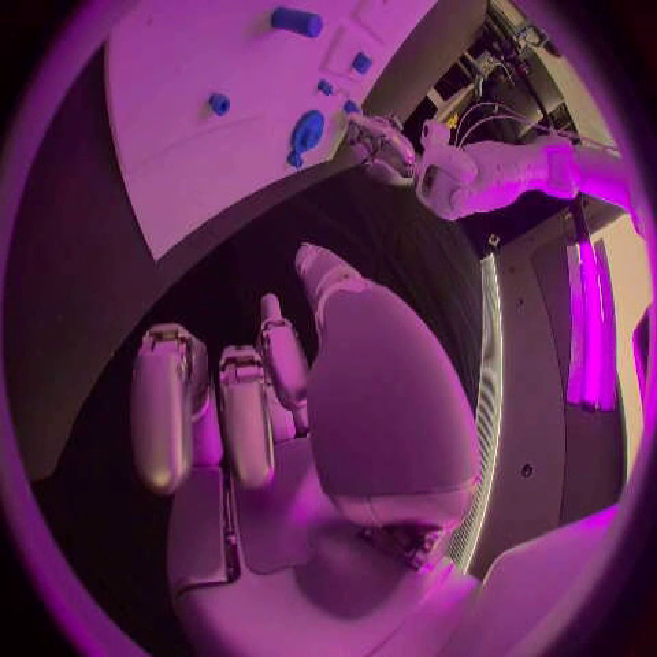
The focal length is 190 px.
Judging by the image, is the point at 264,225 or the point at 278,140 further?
the point at 264,225

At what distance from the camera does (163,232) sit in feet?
0.479

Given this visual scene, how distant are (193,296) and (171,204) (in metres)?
0.148

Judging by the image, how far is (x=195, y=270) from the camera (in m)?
0.258

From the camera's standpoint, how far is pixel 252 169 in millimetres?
203

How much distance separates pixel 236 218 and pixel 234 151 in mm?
125

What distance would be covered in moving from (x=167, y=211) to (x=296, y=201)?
327 mm

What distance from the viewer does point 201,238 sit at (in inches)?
9.01

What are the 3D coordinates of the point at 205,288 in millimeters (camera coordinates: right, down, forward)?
(-196, -54, 270)

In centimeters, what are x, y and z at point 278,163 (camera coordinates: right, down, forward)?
(-6.9, -20.3, 23.7)

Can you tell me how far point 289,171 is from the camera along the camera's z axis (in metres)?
0.277

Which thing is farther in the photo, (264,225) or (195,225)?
(264,225)

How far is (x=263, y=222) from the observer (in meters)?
0.347

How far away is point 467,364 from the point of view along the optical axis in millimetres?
1130

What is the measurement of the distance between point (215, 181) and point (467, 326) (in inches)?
66.88

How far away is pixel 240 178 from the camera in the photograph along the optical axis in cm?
19.8

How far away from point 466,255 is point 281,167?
220.6cm

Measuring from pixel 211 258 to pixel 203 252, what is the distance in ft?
0.073

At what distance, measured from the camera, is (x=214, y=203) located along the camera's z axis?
0.191 metres

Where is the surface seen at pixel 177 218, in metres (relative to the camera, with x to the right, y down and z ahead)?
(-0.161, -0.097, 0.152)
